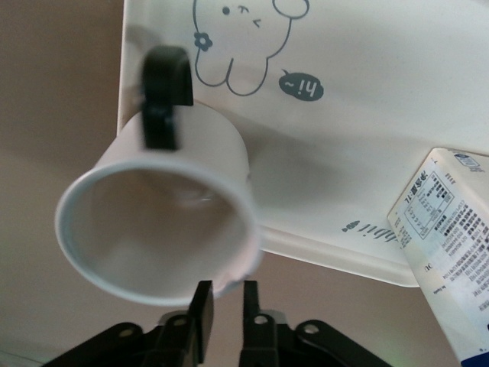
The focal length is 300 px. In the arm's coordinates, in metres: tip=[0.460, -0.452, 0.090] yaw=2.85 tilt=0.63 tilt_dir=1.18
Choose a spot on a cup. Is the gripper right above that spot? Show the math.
Cup: pixel (155, 222)
Spot straight below the gripper: (240, 189)
Error right in the image: about -0.055 m
Error up in the image: about 0.008 m (measured parallel to the ground, though from here the point appears below the landing spot)
Image right, in the arm's axes = (cos(yaw), sin(yaw)) = (cos(2.85), sin(2.85)) = (-0.958, 0.287)
Image up, in the arm's axes = (-sin(yaw), cos(yaw)) = (-0.287, -0.958)
Move = error right * image right + error up * image up = -0.055 * (-0.958, 0.287) + 0.008 * (-0.287, -0.958) = (0.050, -0.023) m
Goal = tip + move = (0.460, -0.452) + (0.050, -0.023) = (0.510, -0.475) m
Length of the move = sqrt(0.050^2 + (-0.023)^2) = 0.055 m
Lined up (within 0.02 m)? 0.055 >= 0.02, so no
